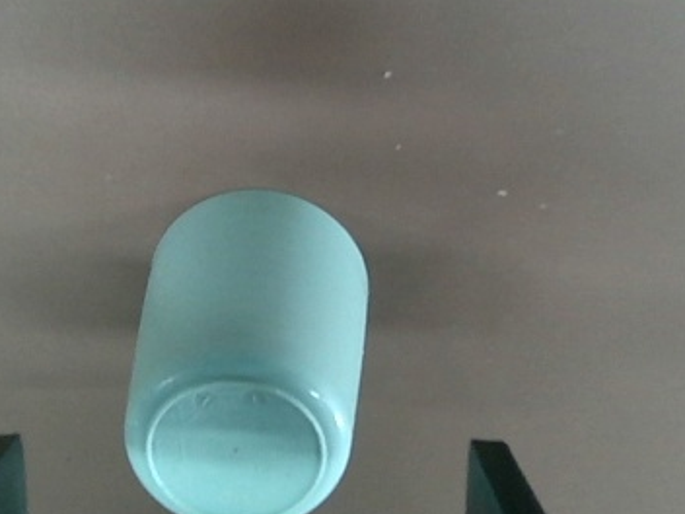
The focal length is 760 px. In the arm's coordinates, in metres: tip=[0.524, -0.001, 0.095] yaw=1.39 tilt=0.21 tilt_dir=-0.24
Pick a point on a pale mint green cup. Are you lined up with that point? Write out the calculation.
Pale mint green cup: at (246, 386)
Spot straight below the gripper: (259, 416)
Error right in the picture ≈ -0.004 m
Error up in the picture ≈ 0.008 m
Picture right, in the arm's axes = (cos(yaw), sin(yaw)) = (cos(1.39), sin(1.39)) = (0.180, 0.984)
Picture up, in the arm's axes = (-sin(yaw), cos(yaw)) = (-0.984, 0.180)
Move = error right · picture right + error up · picture up = -0.004 · (0.180, 0.984) + 0.008 · (-0.984, 0.180) = (-0.009, -0.002) m
Target = tip + move = (0.524, -0.001) + (-0.009, -0.002) = (0.515, -0.003) m
Length of the move = √((-0.009)² + (-0.002)²) = 0.009 m
Lined up (within 0.02 m)? 0.009 < 0.02, so yes
